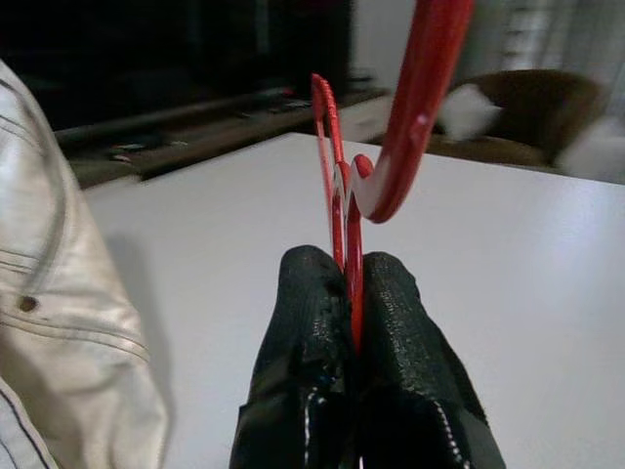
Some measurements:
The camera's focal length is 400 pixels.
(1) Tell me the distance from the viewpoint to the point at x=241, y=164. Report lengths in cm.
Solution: 79.6
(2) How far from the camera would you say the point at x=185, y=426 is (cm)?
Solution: 24.5
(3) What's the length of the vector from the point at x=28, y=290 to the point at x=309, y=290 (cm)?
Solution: 22.6
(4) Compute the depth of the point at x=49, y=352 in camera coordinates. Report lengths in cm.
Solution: 22.9
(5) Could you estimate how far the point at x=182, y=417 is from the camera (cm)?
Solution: 25.0
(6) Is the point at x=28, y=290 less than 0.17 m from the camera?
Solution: no
